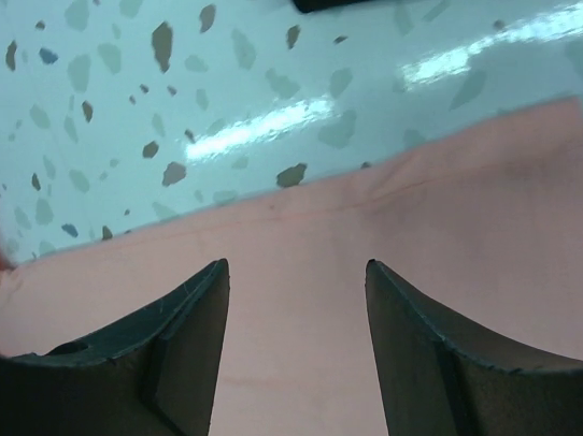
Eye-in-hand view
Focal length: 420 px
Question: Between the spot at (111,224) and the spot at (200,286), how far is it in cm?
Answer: About 19.8 cm

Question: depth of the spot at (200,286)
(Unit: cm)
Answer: About 11.4 cm

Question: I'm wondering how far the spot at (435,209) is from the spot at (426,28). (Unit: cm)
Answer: About 7.8 cm

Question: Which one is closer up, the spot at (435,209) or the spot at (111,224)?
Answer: The spot at (435,209)

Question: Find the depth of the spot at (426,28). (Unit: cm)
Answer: About 17.2 cm

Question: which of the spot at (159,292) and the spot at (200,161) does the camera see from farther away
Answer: The spot at (159,292)

